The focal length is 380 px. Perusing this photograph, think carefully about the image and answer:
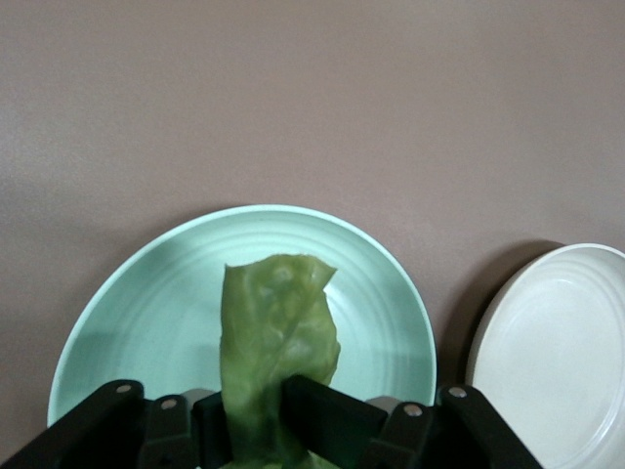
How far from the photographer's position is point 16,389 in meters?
0.18

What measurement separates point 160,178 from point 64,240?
5.5cm

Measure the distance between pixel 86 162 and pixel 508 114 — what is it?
276 mm

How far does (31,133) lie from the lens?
7.11 inches

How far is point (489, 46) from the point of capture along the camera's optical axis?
0.27 m

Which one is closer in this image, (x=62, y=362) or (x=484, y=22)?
(x=62, y=362)

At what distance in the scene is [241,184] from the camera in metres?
0.21

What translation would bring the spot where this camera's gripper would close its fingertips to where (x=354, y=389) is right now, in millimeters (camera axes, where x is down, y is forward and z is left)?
(30, 68, -35)

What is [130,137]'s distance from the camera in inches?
7.66

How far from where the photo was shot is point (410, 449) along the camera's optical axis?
90mm

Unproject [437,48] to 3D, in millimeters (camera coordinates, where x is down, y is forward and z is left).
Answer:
(-129, 254, -83)

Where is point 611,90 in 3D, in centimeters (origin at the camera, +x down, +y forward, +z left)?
(-12.3, 31.1, -24.5)

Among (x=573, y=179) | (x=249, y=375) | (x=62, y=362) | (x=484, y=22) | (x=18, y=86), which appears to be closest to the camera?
(x=249, y=375)

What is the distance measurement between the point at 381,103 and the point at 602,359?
0.28 metres

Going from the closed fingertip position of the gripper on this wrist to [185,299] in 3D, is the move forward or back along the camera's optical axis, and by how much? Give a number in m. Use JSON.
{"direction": "forward", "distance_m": 0.030}

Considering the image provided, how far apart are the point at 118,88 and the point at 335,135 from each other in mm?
120

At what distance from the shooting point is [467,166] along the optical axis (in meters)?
0.27

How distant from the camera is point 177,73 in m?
0.20

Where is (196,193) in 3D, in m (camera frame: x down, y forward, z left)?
(-0.024, 0.206, 0.065)

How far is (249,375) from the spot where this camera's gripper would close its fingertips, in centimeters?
5.2

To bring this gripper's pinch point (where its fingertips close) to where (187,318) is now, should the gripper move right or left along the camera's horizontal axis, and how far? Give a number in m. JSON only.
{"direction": "left", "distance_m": 0.057}

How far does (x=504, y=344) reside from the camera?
0.904 ft

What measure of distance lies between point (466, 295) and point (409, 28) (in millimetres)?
185

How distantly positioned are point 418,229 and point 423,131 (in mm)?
65

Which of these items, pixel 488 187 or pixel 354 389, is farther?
pixel 488 187

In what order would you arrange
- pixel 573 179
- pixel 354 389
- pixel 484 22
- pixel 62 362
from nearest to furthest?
pixel 62 362 → pixel 354 389 → pixel 484 22 → pixel 573 179
